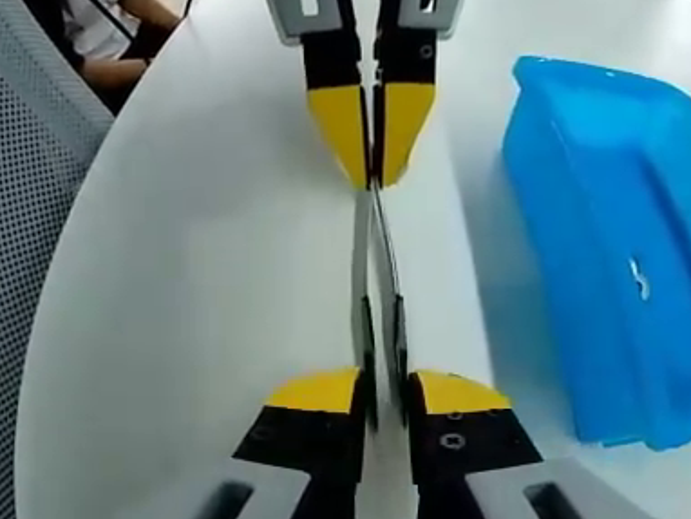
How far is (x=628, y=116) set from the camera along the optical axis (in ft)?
0.53

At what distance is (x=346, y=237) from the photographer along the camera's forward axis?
0.523 feet

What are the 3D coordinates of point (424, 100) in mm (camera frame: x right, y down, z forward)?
(30, -62, 137)

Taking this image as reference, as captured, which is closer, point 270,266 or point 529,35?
point 270,266

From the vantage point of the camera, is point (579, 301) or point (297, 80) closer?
point (579, 301)

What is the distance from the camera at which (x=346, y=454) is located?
0.07 meters

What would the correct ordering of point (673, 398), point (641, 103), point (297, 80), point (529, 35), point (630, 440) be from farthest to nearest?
1. point (529, 35)
2. point (297, 80)
3. point (641, 103)
4. point (673, 398)
5. point (630, 440)

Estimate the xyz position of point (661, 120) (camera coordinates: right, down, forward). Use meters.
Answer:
(0.183, -0.075, 0.156)

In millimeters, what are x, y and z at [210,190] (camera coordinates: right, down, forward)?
(-65, -31, 173)

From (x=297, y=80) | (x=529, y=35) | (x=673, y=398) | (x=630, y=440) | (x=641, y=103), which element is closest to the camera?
(x=630, y=440)

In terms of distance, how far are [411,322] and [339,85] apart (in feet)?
0.31

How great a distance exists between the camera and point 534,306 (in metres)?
0.14

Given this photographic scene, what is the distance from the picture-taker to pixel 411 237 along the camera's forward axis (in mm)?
159

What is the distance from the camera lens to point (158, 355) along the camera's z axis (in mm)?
134

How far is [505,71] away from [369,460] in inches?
9.64

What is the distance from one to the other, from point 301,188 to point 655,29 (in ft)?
1.63

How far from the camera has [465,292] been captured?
14.6 cm

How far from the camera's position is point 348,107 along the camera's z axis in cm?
13.8

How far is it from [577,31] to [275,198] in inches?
12.86

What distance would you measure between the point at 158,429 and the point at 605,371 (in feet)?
0.50

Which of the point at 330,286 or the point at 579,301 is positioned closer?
the point at 579,301

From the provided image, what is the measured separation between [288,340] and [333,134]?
8.1 centimetres

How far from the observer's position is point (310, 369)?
0.434ft
